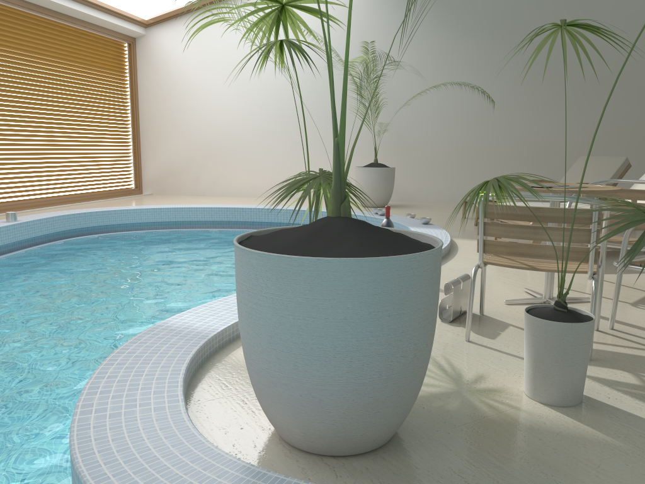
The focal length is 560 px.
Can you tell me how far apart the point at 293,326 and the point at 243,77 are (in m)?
9.51

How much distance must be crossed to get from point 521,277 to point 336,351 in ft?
9.79

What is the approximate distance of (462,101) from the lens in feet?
31.1

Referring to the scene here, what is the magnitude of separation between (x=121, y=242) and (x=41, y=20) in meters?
4.20

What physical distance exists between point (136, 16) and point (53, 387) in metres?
9.26

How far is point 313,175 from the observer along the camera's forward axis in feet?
7.76

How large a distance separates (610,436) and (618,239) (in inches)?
85.6

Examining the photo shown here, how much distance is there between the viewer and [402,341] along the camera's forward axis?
1568 mm

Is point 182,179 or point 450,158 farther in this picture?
point 182,179

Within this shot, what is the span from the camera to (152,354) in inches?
91.4

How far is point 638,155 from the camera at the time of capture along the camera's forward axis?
894cm

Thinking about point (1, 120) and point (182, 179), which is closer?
point (1, 120)

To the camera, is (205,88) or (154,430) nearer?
(154,430)

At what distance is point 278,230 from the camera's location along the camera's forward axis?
6.16 ft

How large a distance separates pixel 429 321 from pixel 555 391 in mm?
731

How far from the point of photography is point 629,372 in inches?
93.7

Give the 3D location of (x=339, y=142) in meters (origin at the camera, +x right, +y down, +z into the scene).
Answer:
(0.05, -0.31, 1.72)

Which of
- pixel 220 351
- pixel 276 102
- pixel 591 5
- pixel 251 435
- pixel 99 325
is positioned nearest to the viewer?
pixel 251 435

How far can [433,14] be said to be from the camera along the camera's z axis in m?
9.36

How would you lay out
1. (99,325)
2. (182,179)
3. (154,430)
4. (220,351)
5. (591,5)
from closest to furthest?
(154,430), (220,351), (99,325), (591,5), (182,179)

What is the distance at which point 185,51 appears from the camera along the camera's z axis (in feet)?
34.6

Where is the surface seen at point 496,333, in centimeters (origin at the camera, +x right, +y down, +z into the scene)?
(89, 47, 287)

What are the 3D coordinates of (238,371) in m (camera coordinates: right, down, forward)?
(-0.35, 0.55, 2.35)
